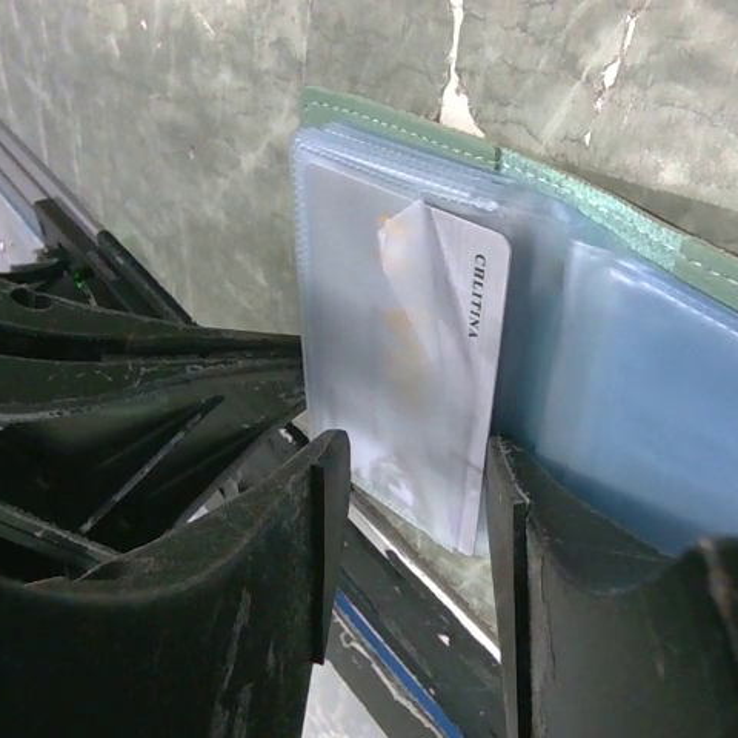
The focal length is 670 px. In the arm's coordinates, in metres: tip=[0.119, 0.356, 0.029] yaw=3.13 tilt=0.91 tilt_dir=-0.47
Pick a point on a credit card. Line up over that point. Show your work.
Credit card: pixel (448, 369)
Spot straight below the gripper: (434, 440)
Offset right in the image ≈ 0.005 m
Offset up in the image ≈ 0.020 m
Image right, in the arm's axes = (cos(yaw), sin(yaw)) = (cos(3.13), sin(3.13)) = (-1.000, 0.012)
Image up, in the arm's axes = (-sin(yaw), cos(yaw)) = (-0.012, -1.000)
Move = offset right × image right + offset up × image up = 0.005 × (-1.000, 0.012) + 0.020 × (-0.012, -1.000) = (-0.005, -0.020) m
Goal = tip + move = (0.119, 0.356) + (-0.005, -0.020) = (0.114, 0.336) m
Distance to move = √((-0.005)² + (-0.020)²) = 0.021 m
Lined up before the move (within 0.02 m)? 0.021 ≥ 0.02, so no
